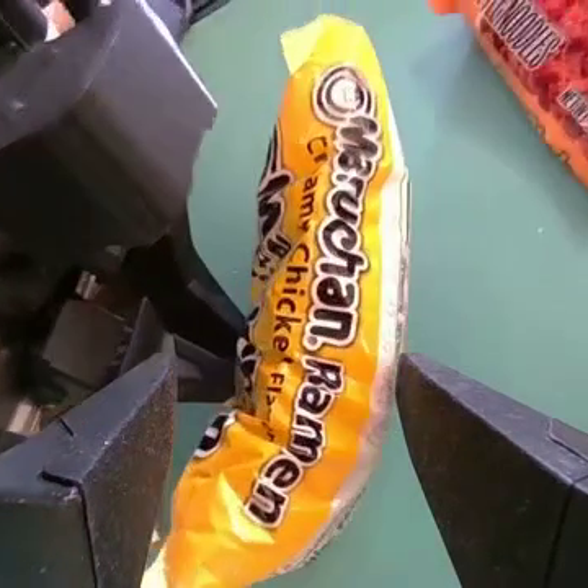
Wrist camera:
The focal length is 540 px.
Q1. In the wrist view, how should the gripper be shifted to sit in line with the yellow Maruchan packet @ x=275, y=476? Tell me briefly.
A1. Just 5mm to the left and 19mm down.

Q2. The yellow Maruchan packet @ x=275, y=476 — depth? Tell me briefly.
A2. 111mm from the camera.

